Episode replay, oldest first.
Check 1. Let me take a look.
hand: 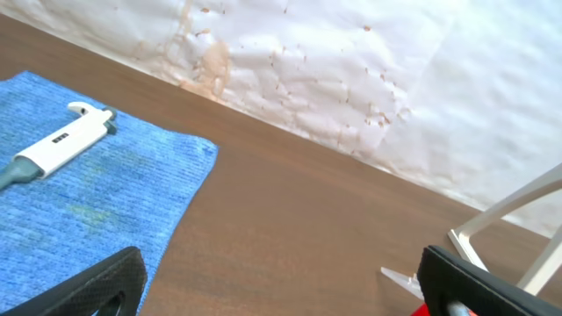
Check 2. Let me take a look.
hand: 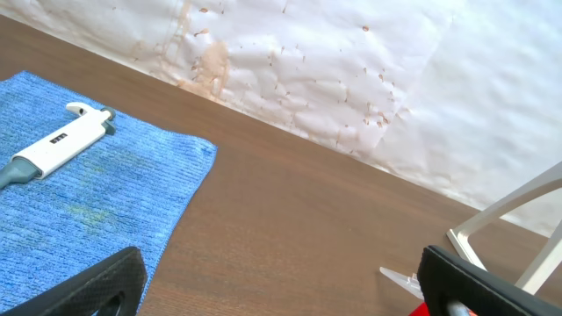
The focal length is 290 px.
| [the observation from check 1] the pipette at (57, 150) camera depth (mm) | 294 |
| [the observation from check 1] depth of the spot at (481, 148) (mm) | 640 |
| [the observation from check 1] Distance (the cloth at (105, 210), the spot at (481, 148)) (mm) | 736 |
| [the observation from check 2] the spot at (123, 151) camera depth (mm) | 362 |
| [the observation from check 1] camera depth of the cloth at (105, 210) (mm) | 281 |
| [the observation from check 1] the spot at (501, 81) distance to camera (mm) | 574 |
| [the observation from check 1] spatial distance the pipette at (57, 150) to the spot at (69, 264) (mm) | 130 |
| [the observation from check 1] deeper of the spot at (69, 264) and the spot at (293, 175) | spot at (293, 175) |
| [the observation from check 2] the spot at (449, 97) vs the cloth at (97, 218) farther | spot at (449, 97) |
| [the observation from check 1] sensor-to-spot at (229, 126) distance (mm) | 538 |
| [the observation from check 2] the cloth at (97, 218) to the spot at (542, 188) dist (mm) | 572 |
